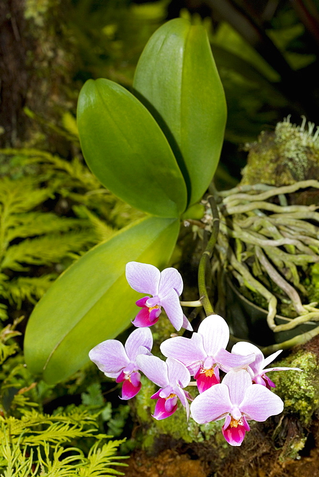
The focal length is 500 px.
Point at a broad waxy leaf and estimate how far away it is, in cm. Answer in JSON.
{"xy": [185, 98], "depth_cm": 41.9}
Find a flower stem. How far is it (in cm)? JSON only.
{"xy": [207, 257], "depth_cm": 39.2}
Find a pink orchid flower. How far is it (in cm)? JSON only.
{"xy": [205, 352], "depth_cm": 31.4}
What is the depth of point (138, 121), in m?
0.407
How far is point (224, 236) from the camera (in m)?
0.467
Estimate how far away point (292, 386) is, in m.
0.378
